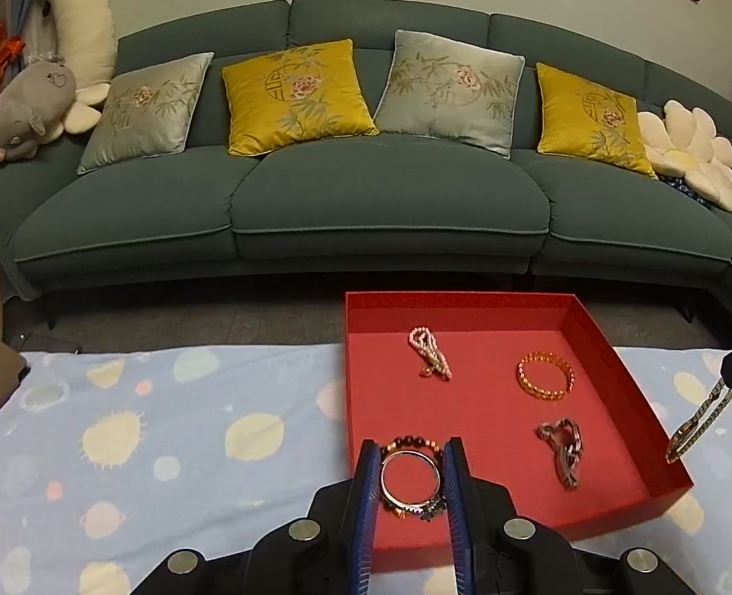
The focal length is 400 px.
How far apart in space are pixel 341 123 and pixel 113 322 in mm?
877

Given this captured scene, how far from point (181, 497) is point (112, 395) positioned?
14.0 cm

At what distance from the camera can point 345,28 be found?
3.846 ft

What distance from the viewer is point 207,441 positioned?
0.291 m

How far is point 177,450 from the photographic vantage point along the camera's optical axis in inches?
11.07

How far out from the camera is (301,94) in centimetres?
104.5

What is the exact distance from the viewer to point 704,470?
0.244m

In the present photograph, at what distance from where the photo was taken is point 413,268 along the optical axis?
925mm

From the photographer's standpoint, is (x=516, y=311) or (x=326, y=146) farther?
(x=326, y=146)

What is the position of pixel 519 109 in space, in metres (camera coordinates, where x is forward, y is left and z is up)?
(1.155, -0.474, 0.634)

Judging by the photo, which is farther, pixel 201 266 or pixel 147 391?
pixel 201 266

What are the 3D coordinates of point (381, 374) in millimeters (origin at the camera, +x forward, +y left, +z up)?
(352, -13, -68)

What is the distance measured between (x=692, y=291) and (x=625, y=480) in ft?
4.121

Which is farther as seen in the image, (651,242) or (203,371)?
(651,242)

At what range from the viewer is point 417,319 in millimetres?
390

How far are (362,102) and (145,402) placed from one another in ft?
3.482

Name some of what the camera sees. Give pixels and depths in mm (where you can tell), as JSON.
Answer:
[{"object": "amber bead bracelet", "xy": [545, 376]}, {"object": "pale blue cloth", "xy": [120, 470], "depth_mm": 260}, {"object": "dark green sofa", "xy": [387, 210], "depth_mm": 819}, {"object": "pearl strand", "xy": [430, 351]}, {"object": "silver ring bracelet", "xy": [409, 478]}, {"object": "red tray", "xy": [627, 382], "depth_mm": 287}]

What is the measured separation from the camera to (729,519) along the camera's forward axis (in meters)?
0.197
